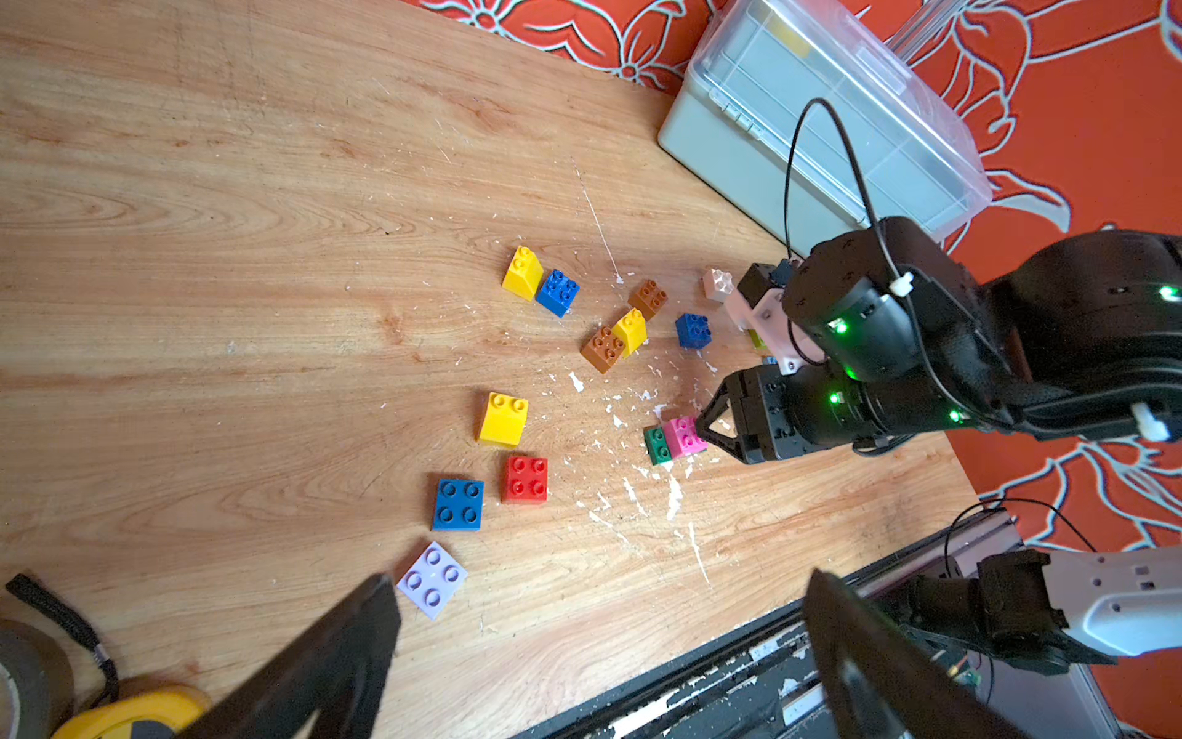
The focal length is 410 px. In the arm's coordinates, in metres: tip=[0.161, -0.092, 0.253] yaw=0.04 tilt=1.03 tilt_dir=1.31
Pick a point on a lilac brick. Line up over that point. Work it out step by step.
Lilac brick: pixel (437, 576)
Spot straight below the gripper: (452, 594)
Offset right in the picture ≈ -0.012 m
Offset up in the picture ≈ 0.009 m
Picture right, in the arm's axes = (cos(yaw), sin(yaw)) = (cos(0.04), sin(0.04)) = (0.999, 0.040)
Picture up, in the arm's axes = (-sin(yaw), cos(yaw)) = (-0.040, 0.999)
Move = offset right × picture right + offset up × picture up = -0.012 × (0.999, 0.040) + 0.009 × (-0.040, 0.999) = (-0.012, 0.009) m
New position = tip + move = (0.161, -0.092) + (-0.012, 0.009) = (0.149, -0.083) m
Length of the move = √((-0.012)² + 0.009²) = 0.015 m
Lined up before moving (within 0.02 m)? 0.015 < 0.02, so yes
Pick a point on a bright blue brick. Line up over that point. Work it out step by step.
Bright blue brick: pixel (462, 494)
Spot straight below the gripper: (452, 594)
Offset right in the picture ≈ -0.003 m
Offset up in the picture ≈ 0.059 m
Picture right, in the arm's axes = (cos(yaw), sin(yaw)) = (cos(0.04), sin(0.04)) = (0.999, 0.040)
Picture up, in the arm's axes = (-sin(yaw), cos(yaw)) = (-0.040, 0.999)
Move = offset right × picture right + offset up × picture up = -0.003 × (0.999, 0.040) + 0.059 × (-0.040, 0.999) = (-0.005, 0.059) m
New position = tip + move = (0.161, -0.092) + (-0.005, 0.059) = (0.156, -0.033) m
Length of the move = √((-0.005)² + 0.059²) = 0.059 m
Lined up before moving (within 0.02 m)? 0.059 ≥ 0.02, so no
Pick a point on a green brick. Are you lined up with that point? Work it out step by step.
Green brick: pixel (654, 437)
Spot straight below the gripper: (452, 594)
Offset right in the picture ≈ 0.169 m
Offset up in the picture ≈ 0.123 m
Picture right, in the arm's axes = (cos(yaw), sin(yaw)) = (cos(0.04), sin(0.04)) = (0.999, 0.040)
Picture up, in the arm's axes = (-sin(yaw), cos(yaw)) = (-0.040, 0.999)
Move = offset right × picture right + offset up × picture up = 0.169 × (0.999, 0.040) + 0.123 × (-0.040, 0.999) = (0.164, 0.130) m
New position = tip + move = (0.161, -0.092) + (0.164, 0.130) = (0.325, 0.038) m
Length of the move = √(0.164² + 0.130²) = 0.209 m
Lined up (within 0.02 m)? 0.209 ≥ 0.02, so no
